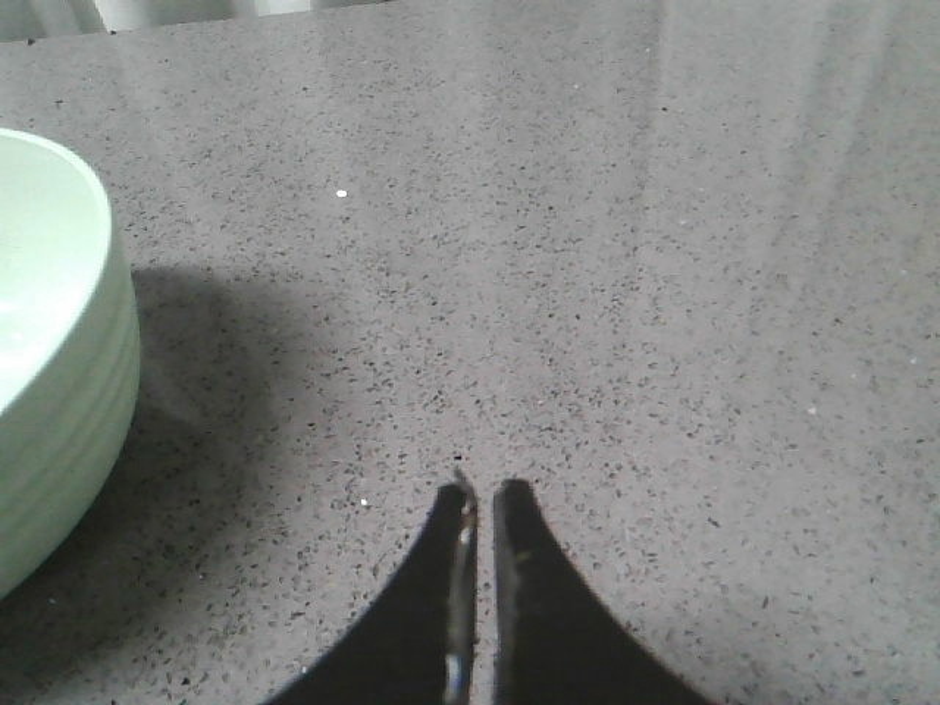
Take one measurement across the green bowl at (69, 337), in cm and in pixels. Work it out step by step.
Actual size ≈ 12.1 cm
Edges: (69, 152), (69, 530)
Size in pixels = 530 - 152 = 378 px
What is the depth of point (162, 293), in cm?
33.8
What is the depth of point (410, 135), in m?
0.419
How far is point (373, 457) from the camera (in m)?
0.263
